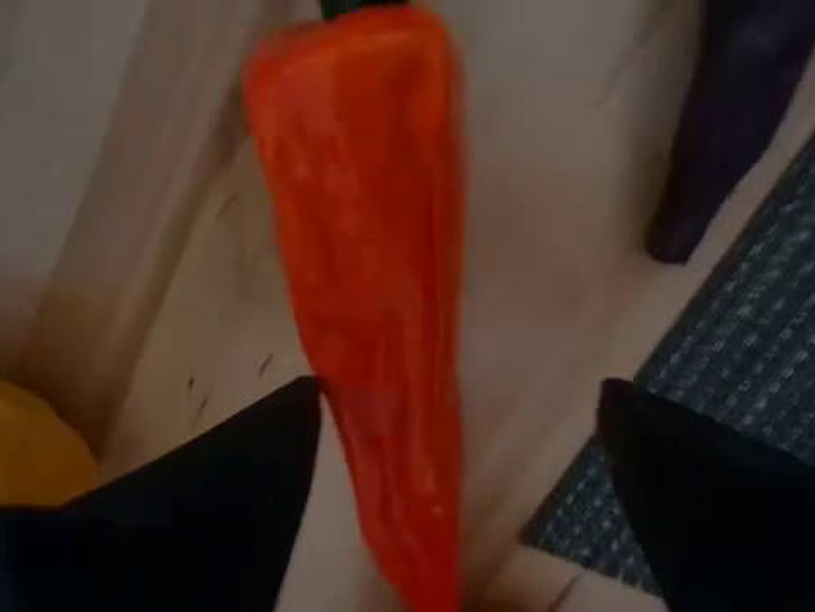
- Cam view up-or-down from the gripper axis for the dark purple aubergine @ [761, 33]: up
- L/R of the dark purple aubergine @ [761, 33] w.r.t. gripper: right
